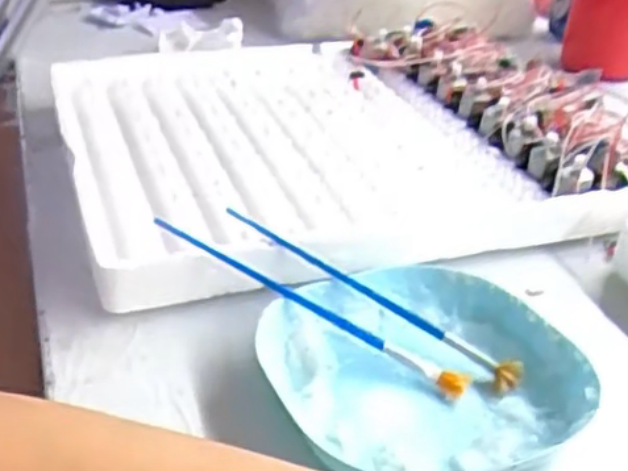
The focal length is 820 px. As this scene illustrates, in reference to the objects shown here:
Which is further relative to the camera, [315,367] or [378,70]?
[378,70]

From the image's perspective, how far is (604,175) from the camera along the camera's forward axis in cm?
48.5

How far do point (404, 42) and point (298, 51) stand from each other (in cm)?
8.9

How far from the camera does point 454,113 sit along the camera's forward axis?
1.917 ft

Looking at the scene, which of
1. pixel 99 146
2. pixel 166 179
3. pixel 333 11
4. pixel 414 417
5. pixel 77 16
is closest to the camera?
pixel 414 417

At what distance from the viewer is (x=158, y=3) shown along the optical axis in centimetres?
85.8

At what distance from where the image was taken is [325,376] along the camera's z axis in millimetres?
370

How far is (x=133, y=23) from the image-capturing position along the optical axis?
81.7 cm

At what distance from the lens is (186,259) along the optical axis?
0.40 m

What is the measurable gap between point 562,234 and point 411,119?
15.7 centimetres

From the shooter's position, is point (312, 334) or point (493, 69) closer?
point (312, 334)

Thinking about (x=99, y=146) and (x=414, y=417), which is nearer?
(x=414, y=417)

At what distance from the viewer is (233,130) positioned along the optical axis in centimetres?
54.3

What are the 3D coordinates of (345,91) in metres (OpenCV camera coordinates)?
(0.023, -0.107, 0.611)

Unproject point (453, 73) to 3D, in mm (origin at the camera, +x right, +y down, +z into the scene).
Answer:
(100, -117, 595)

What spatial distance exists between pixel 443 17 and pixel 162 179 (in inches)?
13.35

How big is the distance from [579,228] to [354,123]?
0.566 feet

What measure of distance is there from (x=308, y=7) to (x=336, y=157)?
0.33m

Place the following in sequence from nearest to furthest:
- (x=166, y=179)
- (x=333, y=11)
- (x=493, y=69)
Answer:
(x=166, y=179), (x=493, y=69), (x=333, y=11)

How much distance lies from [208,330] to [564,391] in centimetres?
16.5

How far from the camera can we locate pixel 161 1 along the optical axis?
0.86 m

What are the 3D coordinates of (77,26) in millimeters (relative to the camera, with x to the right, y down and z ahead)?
(-245, -215, 838)

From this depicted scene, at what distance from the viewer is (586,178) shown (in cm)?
47.8
